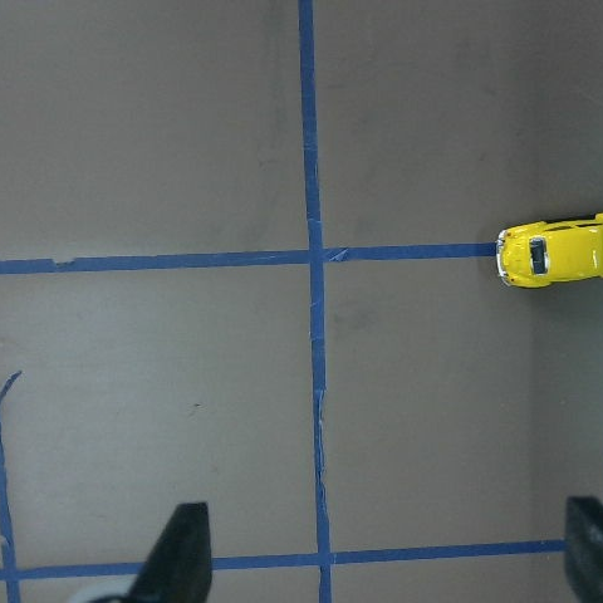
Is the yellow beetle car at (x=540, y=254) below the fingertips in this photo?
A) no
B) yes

A

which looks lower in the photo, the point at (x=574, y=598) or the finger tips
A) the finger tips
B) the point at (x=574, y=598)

B

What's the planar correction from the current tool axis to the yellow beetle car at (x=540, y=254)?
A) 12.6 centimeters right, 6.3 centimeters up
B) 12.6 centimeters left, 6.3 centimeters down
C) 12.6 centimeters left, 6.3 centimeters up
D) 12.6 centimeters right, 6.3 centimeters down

A

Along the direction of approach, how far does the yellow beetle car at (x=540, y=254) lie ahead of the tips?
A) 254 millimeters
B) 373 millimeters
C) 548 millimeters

A

